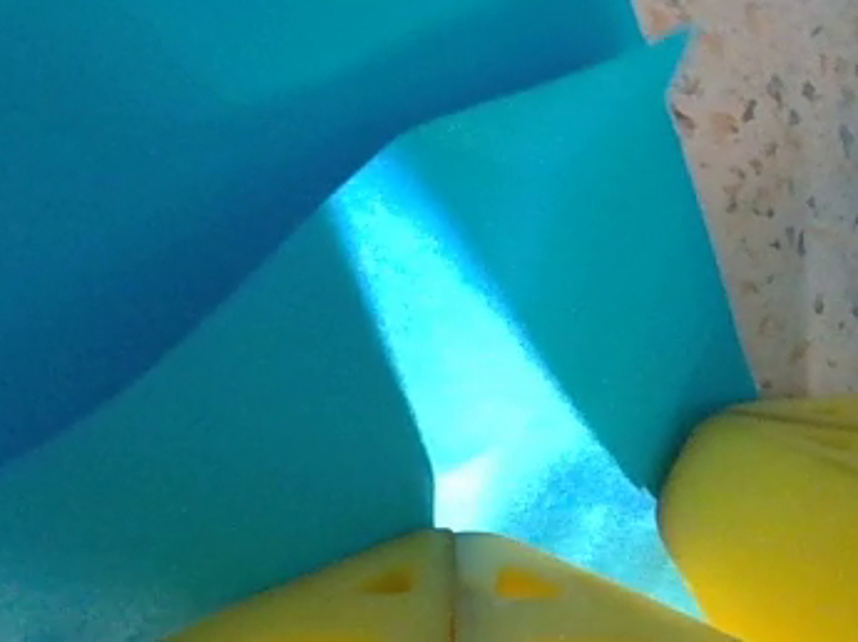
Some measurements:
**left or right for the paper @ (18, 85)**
Left, as far as I can tell.

